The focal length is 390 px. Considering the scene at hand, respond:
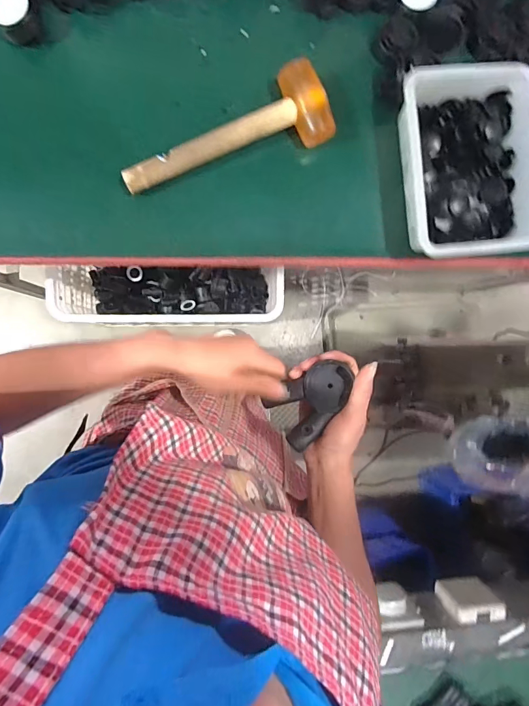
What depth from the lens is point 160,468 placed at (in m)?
0.280

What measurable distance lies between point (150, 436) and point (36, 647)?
14.3cm

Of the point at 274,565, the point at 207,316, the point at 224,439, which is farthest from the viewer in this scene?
the point at 207,316

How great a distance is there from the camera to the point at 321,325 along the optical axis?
1413 millimetres

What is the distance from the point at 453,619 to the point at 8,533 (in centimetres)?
75.6

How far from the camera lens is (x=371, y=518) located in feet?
4.336

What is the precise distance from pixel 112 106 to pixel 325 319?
0.983 m

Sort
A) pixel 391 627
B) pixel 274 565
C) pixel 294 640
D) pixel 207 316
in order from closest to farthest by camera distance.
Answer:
pixel 294 640 → pixel 274 565 → pixel 391 627 → pixel 207 316

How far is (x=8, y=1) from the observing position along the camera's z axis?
18.51 inches

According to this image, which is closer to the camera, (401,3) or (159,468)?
(159,468)

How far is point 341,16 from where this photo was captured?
1.765ft

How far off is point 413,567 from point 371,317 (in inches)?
30.19

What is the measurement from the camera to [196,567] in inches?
8.71

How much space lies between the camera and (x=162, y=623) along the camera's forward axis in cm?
18.8

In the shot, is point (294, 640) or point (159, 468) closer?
point (294, 640)

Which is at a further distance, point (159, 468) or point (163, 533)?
point (159, 468)

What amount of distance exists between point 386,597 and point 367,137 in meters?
0.764

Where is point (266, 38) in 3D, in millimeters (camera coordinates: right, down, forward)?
(2, -426, 528)

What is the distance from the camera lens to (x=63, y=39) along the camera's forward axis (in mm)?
518

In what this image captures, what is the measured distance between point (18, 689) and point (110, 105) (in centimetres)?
61.4

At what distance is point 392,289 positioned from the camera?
1.423 meters

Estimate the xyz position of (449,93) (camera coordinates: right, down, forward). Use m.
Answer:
(0.251, -0.351, 0.528)

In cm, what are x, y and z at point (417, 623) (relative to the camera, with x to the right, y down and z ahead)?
(26.2, 46.4, 66.8)
